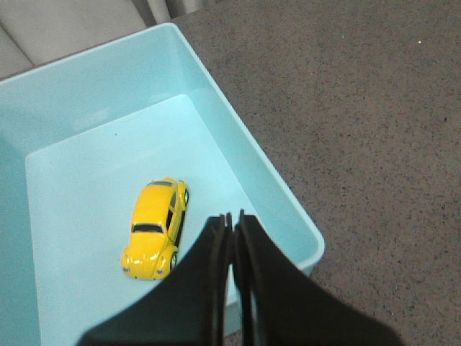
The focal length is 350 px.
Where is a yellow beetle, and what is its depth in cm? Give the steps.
Pixel: (149, 255)
Opposite edges: (145, 278), (165, 177)
Apparent size = √((165 − 145)² + (278 − 177)²) = 103 px
Physical size ≈ 9.7 cm
Distance = focal length × physical size ÷ apparent size = 350 × 9.7 ÷ 103 = 33.0 cm
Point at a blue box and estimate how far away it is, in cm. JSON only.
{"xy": [128, 112], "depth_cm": 46.1}
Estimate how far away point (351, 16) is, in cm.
53.5
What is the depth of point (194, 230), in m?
0.35
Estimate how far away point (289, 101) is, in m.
0.45
